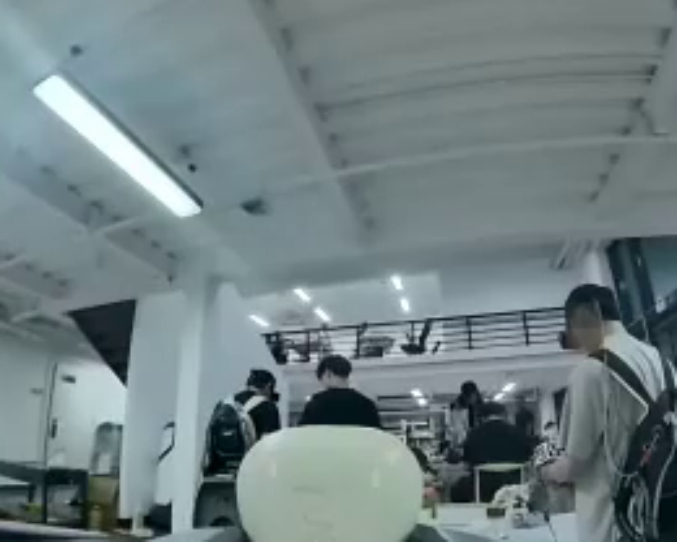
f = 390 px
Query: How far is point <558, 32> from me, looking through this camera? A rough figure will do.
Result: 1.8 metres.
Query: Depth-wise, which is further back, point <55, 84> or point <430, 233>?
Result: Point <430, 233>.
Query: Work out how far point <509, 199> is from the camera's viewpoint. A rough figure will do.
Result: 3.1 metres.
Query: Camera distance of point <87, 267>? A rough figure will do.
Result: 3.9 metres.
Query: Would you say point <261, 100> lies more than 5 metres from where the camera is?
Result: No.
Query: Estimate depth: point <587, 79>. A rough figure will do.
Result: 2.0 metres.
